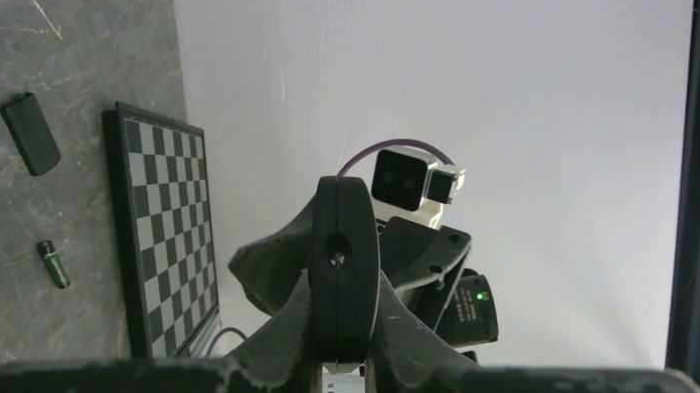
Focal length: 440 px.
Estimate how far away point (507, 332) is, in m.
0.887
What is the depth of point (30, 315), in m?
0.324
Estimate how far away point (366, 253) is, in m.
0.092
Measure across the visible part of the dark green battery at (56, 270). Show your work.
True span ~ 4.4 cm
Opposite edges: (42, 241), (65, 288)
Span in pixels = sqrt((65 - 42)**2 + (288 - 241)**2) = 52 px
